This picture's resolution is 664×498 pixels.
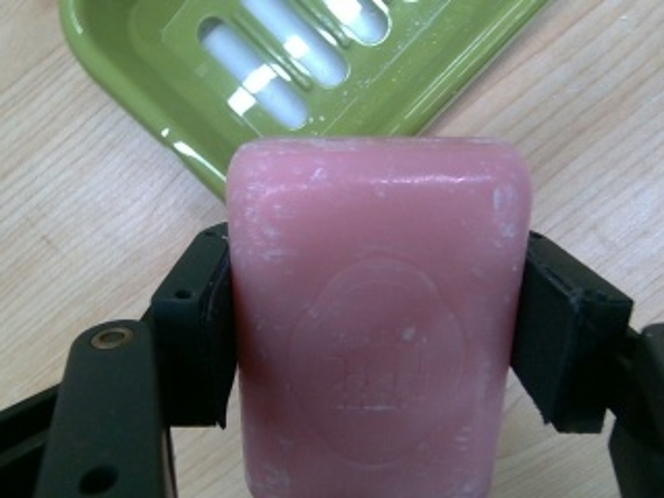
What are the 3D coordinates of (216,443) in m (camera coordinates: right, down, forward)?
(-0.045, 0.076, 0.175)

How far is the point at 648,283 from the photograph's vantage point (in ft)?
0.522

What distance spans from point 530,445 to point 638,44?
0.145 meters

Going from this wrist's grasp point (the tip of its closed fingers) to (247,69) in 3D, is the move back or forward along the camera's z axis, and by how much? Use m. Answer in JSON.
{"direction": "forward", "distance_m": 0.027}

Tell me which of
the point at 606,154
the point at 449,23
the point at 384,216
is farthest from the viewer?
the point at 606,154

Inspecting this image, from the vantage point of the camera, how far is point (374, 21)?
136 millimetres

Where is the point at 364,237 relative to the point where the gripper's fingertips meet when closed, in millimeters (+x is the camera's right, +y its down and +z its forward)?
(-2, -4, -43)

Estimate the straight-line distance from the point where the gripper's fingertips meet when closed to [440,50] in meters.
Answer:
0.065

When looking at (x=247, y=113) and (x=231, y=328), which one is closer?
(x=231, y=328)

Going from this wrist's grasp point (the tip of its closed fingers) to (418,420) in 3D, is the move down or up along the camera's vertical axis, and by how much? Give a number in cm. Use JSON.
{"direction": "down", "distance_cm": 2.7}

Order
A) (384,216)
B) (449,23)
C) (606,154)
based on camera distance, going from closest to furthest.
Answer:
(384,216) → (449,23) → (606,154)

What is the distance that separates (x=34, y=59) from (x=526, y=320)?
0.166m

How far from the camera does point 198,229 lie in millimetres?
157

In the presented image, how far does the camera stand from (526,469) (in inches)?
6.93

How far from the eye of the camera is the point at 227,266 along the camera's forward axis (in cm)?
7.9

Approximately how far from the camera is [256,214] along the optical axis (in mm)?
69

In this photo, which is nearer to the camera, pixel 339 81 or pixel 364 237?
pixel 364 237

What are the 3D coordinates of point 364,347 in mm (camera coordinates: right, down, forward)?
(5, 16, 73)

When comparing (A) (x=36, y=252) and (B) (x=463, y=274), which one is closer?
(B) (x=463, y=274)

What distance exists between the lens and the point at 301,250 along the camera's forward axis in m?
0.070

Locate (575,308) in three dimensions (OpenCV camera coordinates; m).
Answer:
(0.036, 0.009, 0.067)

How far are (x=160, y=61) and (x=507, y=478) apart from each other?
19.4cm

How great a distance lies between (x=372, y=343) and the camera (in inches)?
2.87

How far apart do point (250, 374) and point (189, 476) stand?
5.09 inches

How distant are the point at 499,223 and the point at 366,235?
21 mm

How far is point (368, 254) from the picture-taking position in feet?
0.229

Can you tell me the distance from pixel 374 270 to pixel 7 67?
5.96 inches
